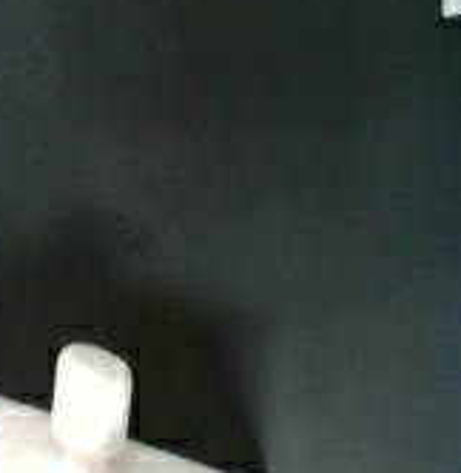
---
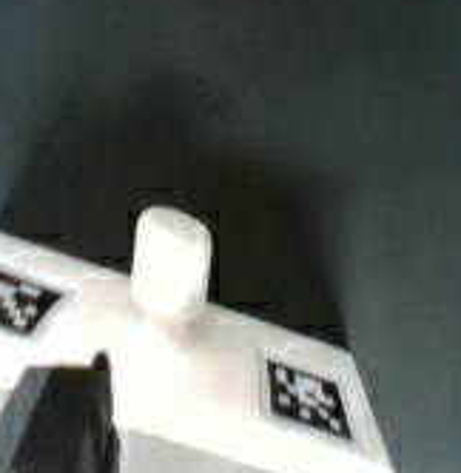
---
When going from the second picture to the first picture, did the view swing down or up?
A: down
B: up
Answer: B
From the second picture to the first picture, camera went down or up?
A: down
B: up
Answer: B
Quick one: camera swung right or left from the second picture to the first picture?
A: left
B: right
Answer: B
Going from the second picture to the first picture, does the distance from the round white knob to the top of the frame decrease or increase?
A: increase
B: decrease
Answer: A
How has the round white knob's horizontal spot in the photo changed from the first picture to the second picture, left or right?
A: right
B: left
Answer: A
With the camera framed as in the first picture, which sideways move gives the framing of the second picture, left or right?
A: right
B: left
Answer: B
